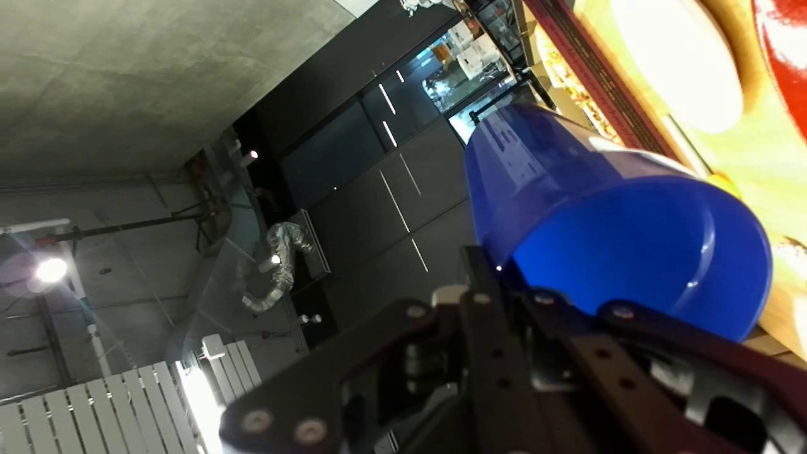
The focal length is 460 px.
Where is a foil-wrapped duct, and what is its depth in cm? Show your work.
Location: (287, 237)
Endpoints: (254, 312), (298, 225)
Size in pixels = √((298 - 254)² + (312 - 225)²) = 97 px
Real size ≈ 112.6 cm
Distance = focal length × real size / size in pixels = 460 × 112.6 / 97 = 534.0 cm
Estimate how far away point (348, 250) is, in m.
5.912
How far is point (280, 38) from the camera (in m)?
4.317
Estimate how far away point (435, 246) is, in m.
5.662
